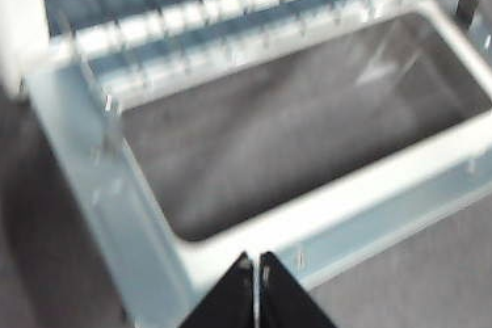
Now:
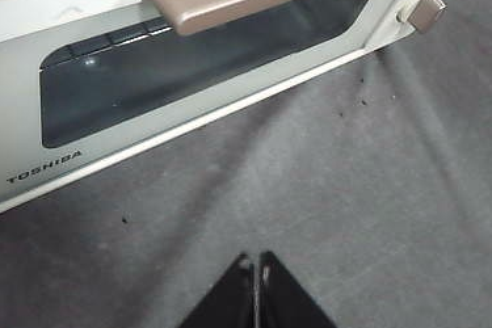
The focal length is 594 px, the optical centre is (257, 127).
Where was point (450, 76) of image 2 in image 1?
out of view
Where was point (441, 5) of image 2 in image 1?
out of view
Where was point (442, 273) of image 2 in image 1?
out of view
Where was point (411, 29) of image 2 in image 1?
out of view
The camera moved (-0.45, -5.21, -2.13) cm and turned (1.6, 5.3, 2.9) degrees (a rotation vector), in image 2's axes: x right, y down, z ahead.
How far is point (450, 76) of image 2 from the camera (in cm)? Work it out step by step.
Same point in image 1: out of view, so can't triangulate
Depth by eye ≈ 53.2 cm
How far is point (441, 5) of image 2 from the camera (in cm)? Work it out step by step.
Same point in image 1: out of view, so can't triangulate
Depth by eye ≈ 43.2 cm
